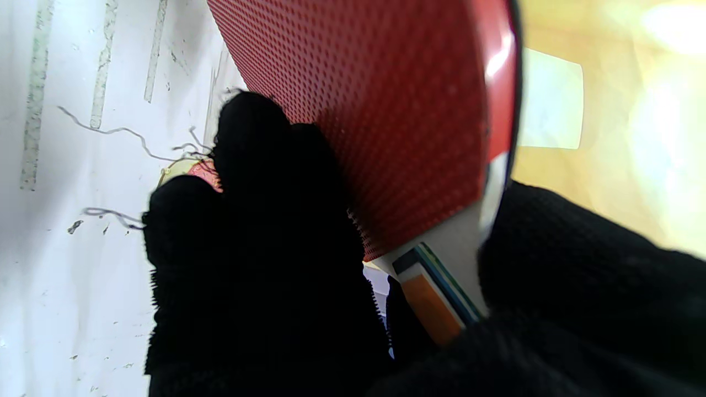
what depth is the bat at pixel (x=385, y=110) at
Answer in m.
Roughly 0.072 m
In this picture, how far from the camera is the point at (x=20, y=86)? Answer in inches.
Roughly 6.8 in
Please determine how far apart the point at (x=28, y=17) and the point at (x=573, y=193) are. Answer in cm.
Roughly 67.6 cm
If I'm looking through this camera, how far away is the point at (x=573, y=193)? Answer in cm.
Roughly 51.8 cm
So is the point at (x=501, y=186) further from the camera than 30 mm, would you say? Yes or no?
Yes
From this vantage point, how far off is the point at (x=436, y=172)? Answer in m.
Roughly 0.069 m
